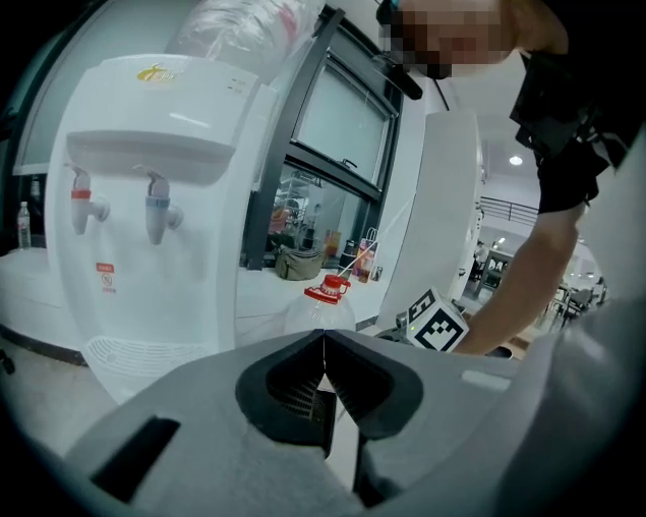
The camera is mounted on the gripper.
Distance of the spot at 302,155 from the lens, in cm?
74.2 centimeters
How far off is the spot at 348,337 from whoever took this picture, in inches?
3.5 inches
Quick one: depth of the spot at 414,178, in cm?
100.2 centimeters
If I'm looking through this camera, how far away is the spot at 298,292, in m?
0.683 meters
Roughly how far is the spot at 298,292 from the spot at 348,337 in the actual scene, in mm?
615 millimeters
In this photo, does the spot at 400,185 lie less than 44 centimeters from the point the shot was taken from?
no
